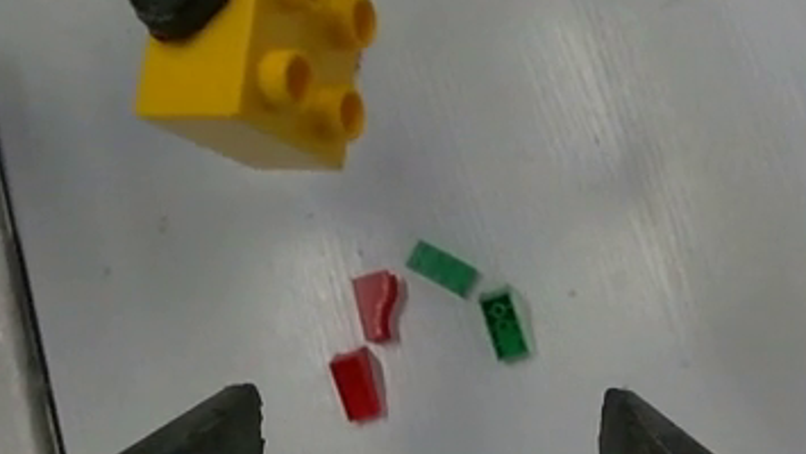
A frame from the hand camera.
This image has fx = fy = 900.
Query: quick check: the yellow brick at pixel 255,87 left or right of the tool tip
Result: left
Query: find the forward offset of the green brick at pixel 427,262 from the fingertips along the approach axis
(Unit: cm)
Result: 21.7
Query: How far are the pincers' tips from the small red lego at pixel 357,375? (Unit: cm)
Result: 29.0
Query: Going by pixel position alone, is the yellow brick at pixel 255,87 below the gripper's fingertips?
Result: no
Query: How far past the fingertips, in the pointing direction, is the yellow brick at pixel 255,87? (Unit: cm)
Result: 2.5
